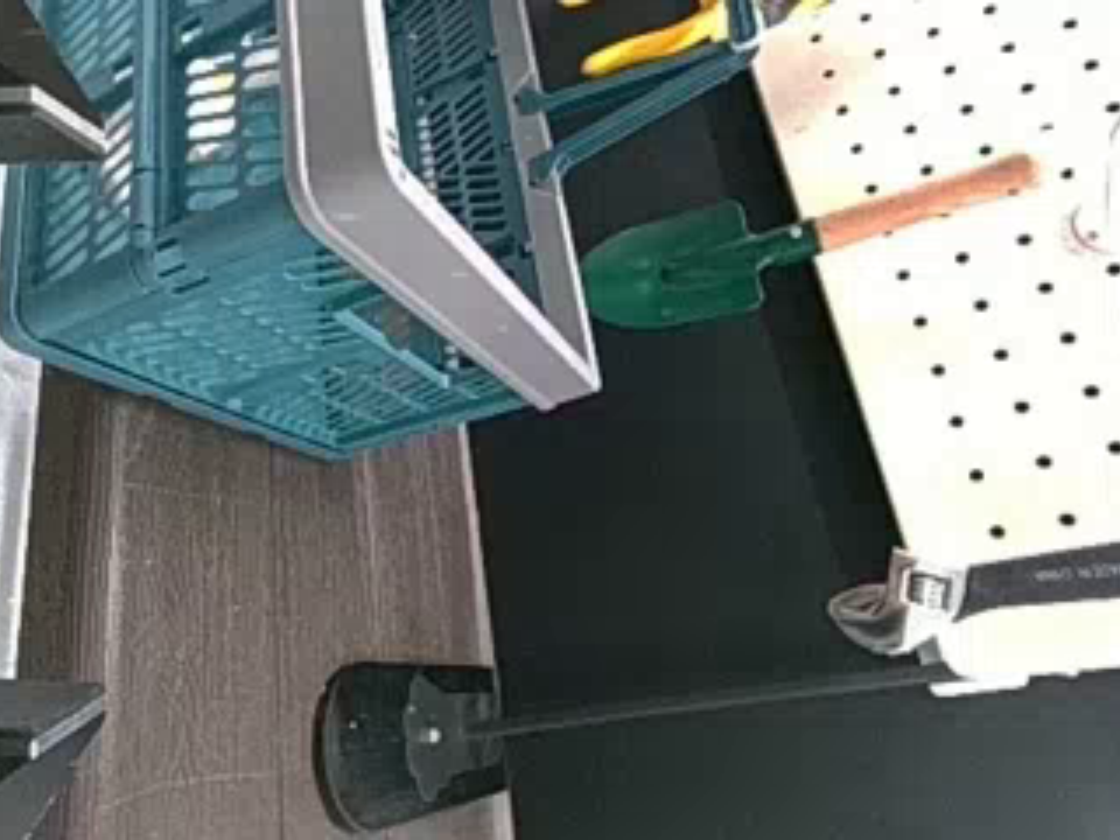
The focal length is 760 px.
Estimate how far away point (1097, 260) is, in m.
0.387
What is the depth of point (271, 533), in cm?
36.9
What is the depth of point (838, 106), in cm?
46.8
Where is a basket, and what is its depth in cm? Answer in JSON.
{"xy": [155, 236], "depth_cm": 23.0}
